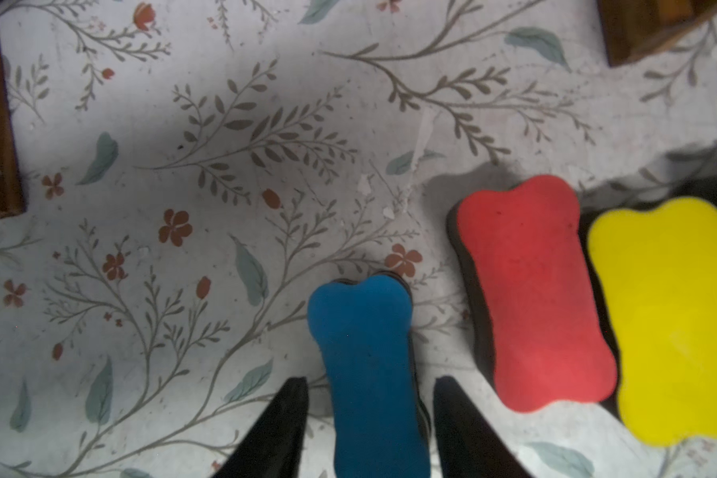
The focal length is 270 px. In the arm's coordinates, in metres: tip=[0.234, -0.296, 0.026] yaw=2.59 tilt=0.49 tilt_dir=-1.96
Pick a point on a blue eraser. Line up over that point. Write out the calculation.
Blue eraser: at (363, 332)
Spot straight below the gripper: (366, 390)
Error right in the picture: about 0.000 m
Error up in the picture: about 0.021 m
Picture right, in the arm's axes = (cos(yaw), sin(yaw)) = (cos(2.59), sin(2.59)) = (-0.852, 0.524)
Picture up, in the arm's axes = (-sin(yaw), cos(yaw)) = (-0.524, -0.852)
Move = error right * picture right + error up * picture up = 0.000 * (-0.852, 0.524) + 0.021 * (-0.524, -0.852) = (-0.011, -0.018) m
Goal = tip + move = (0.234, -0.296) + (-0.011, -0.018) = (0.223, -0.314) m
Length of the move = sqrt((-0.011)^2 + (-0.018)^2) = 0.021 m
Already lined up (within 0.02 m)? 0.021 >= 0.02, so no
